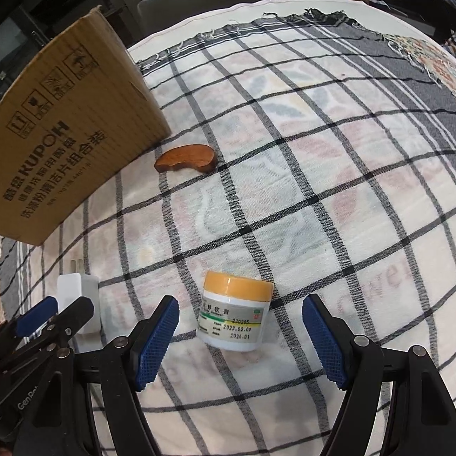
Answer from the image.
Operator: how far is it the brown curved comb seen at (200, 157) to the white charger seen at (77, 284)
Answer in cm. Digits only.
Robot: 15.0
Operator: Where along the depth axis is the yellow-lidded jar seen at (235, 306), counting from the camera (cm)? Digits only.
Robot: 10.4
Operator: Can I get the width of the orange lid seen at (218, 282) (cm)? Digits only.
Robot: 1.1
